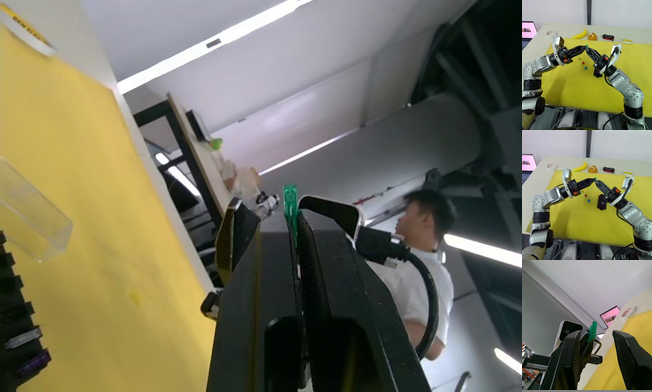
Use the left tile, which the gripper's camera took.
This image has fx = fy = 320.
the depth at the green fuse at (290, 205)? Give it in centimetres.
9.8 centimetres
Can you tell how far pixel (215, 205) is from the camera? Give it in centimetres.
113.3 centimetres
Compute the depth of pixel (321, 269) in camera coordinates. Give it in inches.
2.6 inches
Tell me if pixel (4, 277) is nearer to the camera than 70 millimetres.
no
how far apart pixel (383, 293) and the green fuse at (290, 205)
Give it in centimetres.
4.1 centimetres
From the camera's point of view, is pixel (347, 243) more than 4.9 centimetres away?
yes
